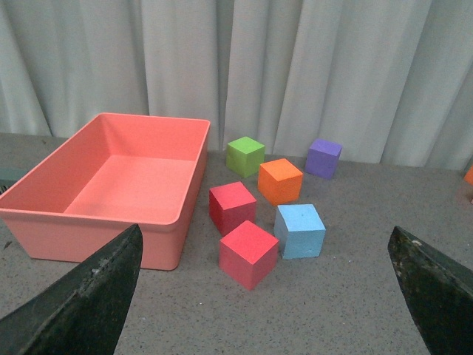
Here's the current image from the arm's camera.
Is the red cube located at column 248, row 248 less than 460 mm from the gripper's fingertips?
Yes
